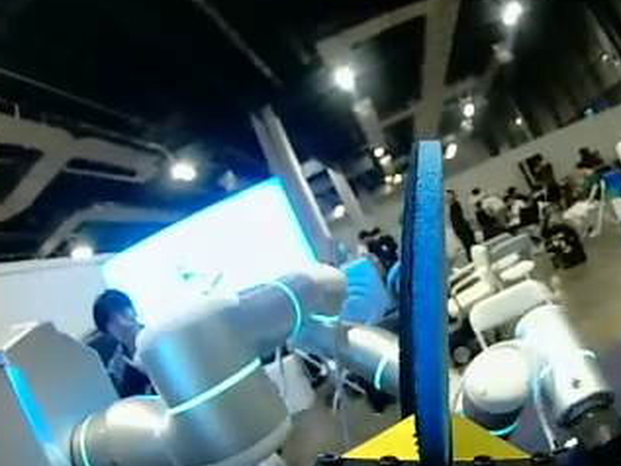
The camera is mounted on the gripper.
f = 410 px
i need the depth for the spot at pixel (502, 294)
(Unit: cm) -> The spot at pixel (502, 294) sits about 196 centimeters away.
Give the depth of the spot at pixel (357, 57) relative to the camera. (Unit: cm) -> Maybe 571 centimeters.
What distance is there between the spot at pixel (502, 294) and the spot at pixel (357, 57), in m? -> Straight line: 4.76 meters.
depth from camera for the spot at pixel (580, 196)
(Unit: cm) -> 527 centimeters, roughly.
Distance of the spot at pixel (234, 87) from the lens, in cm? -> Maybe 543 centimeters.
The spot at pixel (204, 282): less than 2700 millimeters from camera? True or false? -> true
